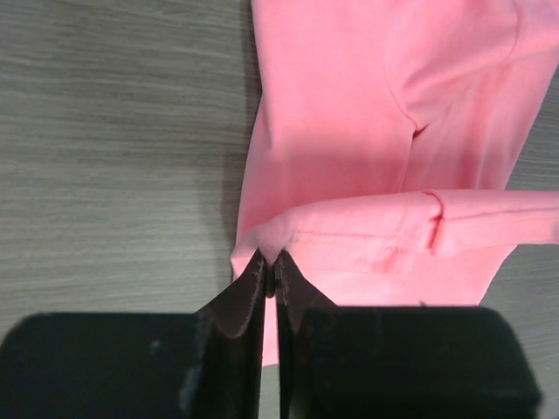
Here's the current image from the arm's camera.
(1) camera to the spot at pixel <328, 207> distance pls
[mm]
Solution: 157
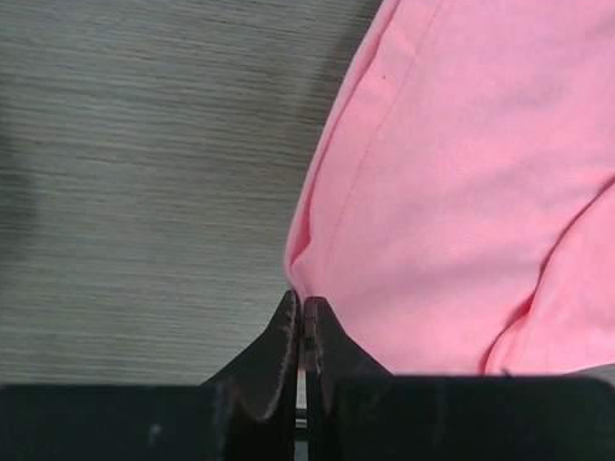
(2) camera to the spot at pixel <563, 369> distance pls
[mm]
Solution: 274
